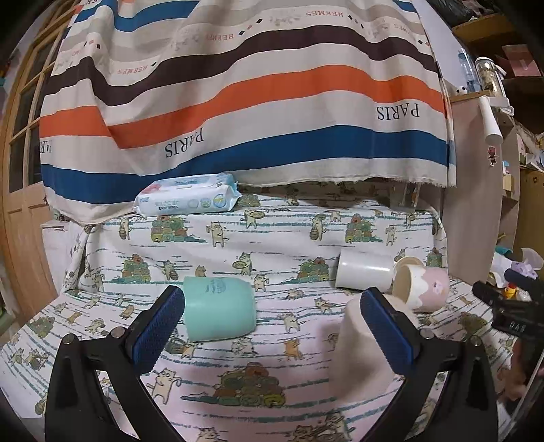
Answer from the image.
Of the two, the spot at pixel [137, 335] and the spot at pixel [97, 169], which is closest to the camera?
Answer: spot at pixel [137, 335]
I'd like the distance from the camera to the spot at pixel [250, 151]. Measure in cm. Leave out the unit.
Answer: 43
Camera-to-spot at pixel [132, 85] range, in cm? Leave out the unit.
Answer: 33
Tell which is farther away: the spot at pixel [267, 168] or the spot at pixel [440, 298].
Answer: spot at pixel [267, 168]
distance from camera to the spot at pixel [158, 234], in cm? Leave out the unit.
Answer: 37
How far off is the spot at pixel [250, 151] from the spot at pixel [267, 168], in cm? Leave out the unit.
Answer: 5
